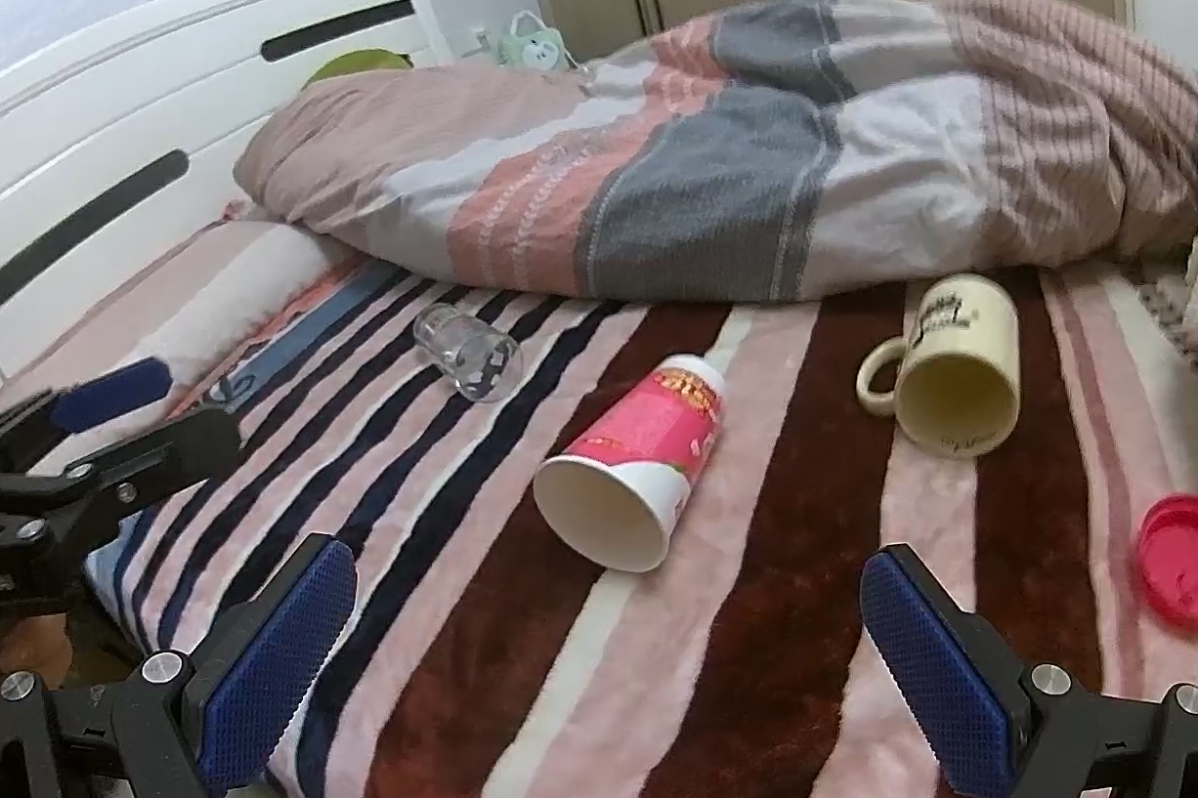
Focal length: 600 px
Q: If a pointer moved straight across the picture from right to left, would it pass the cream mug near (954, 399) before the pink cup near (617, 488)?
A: Yes
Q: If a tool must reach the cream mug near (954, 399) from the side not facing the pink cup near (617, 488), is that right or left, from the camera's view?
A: Right
